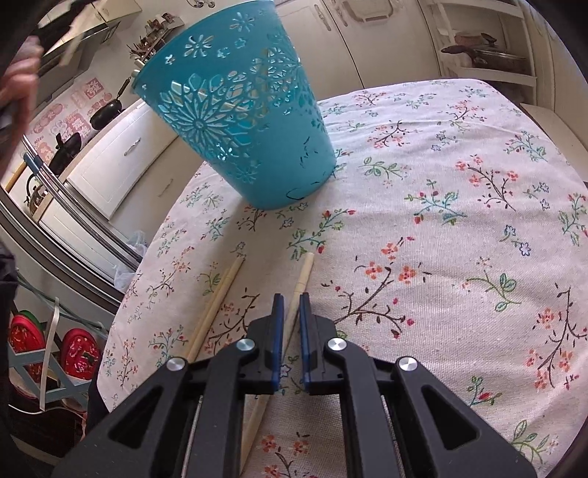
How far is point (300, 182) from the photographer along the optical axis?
176 mm

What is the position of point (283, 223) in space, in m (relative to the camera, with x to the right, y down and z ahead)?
(-0.009, -0.018, 0.180)

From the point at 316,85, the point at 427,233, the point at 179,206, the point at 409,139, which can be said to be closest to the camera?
the point at 427,233

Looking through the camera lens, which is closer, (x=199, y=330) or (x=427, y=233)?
(x=427, y=233)

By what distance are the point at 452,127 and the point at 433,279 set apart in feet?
0.520

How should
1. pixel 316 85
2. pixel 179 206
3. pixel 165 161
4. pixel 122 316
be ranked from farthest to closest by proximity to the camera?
pixel 165 161
pixel 316 85
pixel 179 206
pixel 122 316

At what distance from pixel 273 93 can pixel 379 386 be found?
0.162m

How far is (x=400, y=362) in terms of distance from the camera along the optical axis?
6.3 cm

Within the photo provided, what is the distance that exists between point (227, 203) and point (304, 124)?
0.427ft

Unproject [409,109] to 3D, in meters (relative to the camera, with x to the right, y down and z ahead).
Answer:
(0.131, -0.157, 0.199)

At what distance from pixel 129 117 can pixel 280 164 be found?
1.288m

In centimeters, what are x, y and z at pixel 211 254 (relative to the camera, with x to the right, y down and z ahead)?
(-7.8, 0.7, 20.1)

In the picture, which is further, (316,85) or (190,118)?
(316,85)

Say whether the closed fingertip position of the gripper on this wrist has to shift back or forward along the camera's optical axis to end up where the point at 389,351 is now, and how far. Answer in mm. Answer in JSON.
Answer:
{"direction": "back", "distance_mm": 38}

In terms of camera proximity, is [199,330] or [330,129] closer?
[199,330]

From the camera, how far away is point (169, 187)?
3.854 ft

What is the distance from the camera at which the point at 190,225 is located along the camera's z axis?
10.01 inches

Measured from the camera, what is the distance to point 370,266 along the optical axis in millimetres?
125

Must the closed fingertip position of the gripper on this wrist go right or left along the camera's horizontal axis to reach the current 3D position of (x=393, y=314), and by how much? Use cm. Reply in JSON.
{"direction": "right", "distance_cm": 4.8}

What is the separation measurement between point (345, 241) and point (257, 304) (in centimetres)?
7.0

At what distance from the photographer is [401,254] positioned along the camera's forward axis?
118 mm

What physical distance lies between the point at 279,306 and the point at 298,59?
0.564 feet

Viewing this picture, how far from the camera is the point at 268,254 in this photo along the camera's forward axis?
0.167 m

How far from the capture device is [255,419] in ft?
0.310

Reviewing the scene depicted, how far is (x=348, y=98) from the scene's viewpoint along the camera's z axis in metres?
0.275

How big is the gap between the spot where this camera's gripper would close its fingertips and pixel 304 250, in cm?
4.2

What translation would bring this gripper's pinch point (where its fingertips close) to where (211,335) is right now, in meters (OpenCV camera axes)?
(-0.061, 0.027, 0.016)
